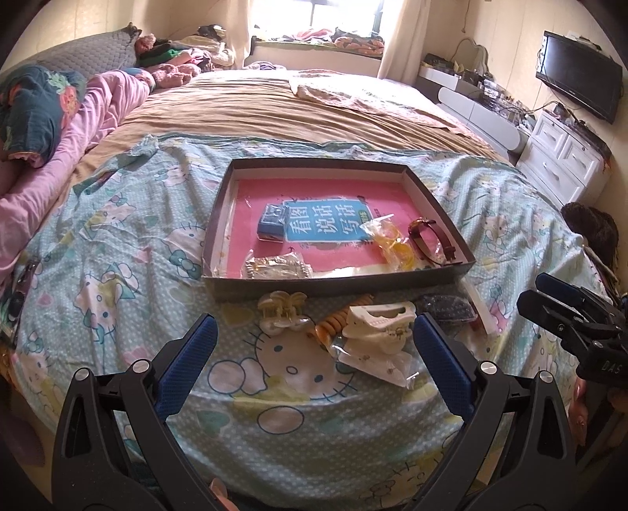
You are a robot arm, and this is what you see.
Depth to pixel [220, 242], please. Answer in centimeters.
Close to 26.9 centimeters.
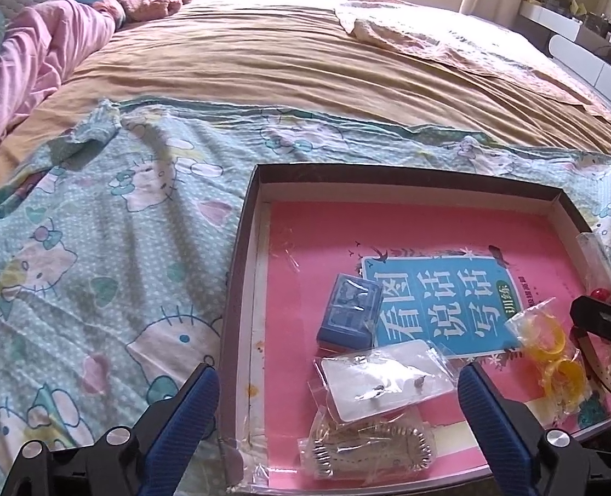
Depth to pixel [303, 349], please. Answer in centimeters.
Close to 19.7 centimeters.
